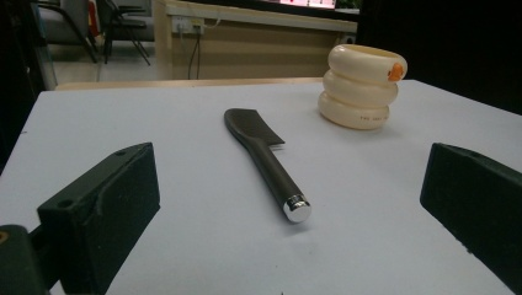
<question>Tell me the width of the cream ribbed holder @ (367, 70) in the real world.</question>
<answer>9.6 centimetres</answer>
